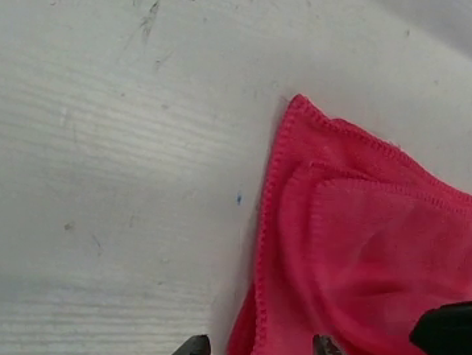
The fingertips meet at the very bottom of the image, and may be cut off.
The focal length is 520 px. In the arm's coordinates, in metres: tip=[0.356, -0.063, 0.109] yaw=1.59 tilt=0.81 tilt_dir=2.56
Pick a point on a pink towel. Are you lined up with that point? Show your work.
Pink towel: at (368, 243)
Where the gripper would land if lowered straight down: (156, 271)
Error right in the image ≈ 0.113 m
Error up in the image ≈ 0.005 m
Image right, in the arm's axes = (cos(yaw), sin(yaw)) = (cos(1.59), sin(1.59)) = (-0.019, 1.000)
Image up, in the arm's axes = (-sin(yaw), cos(yaw)) = (-1.000, -0.019)
Move = error right × image right + error up × image up = 0.113 × (-0.019, 1.000) + 0.005 × (-1.000, -0.019) = (-0.007, 0.113) m
Target = tip + move = (0.356, -0.063) + (-0.007, 0.113) = (0.349, 0.050) m
Length of the move = √((-0.007)² + 0.113²) = 0.113 m
Lined up (within 0.02 m)? 0.113 ≥ 0.02, so no
